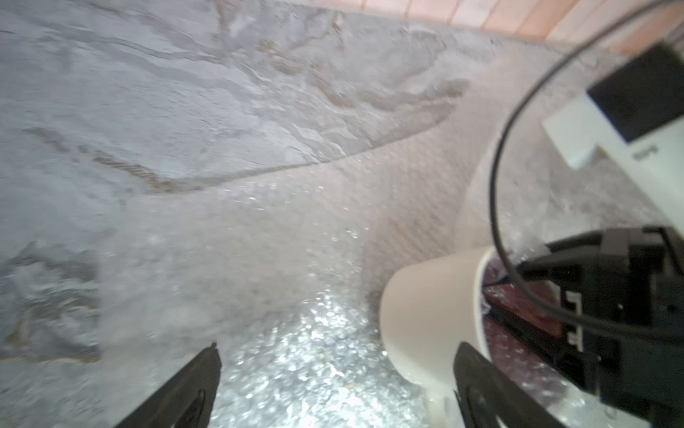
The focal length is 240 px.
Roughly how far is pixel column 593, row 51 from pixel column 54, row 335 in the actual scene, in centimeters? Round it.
Approximately 75 centimeters

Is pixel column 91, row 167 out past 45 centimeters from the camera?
No

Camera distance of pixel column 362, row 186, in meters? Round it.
Approximately 0.23 meters

